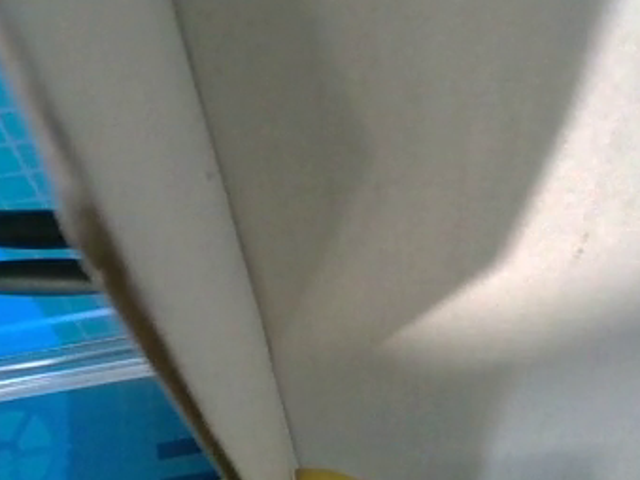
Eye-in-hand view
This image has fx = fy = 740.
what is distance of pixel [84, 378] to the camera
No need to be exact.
Roughly 89 cm.
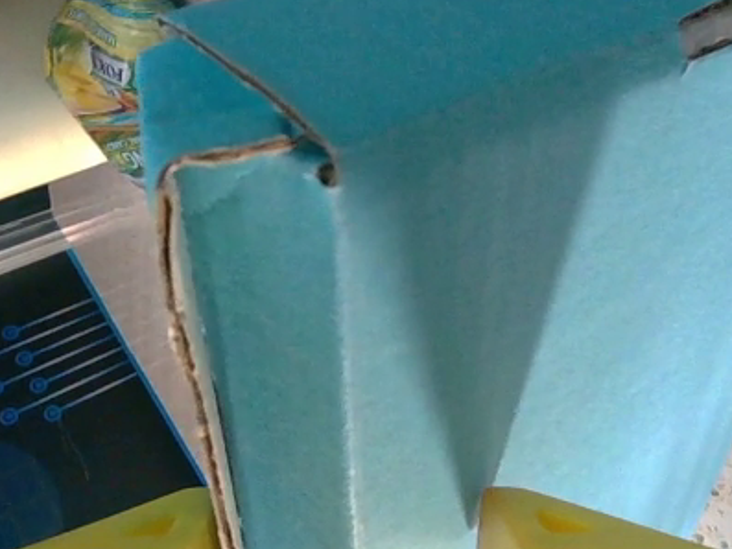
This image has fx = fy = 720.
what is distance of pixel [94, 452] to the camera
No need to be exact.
Roughly 75 cm.
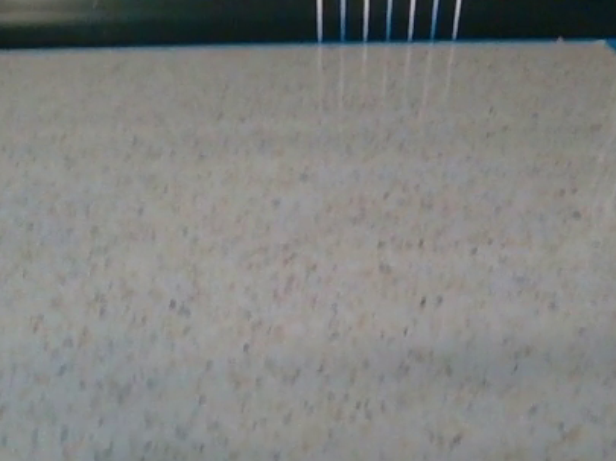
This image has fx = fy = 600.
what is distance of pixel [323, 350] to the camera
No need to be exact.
Roughly 22 cm.
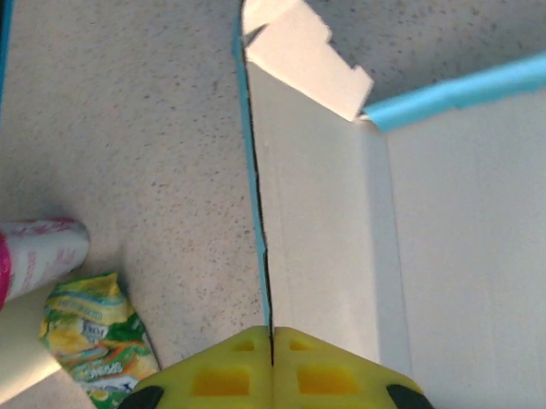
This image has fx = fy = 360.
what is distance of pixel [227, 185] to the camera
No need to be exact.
Roughly 30 cm.
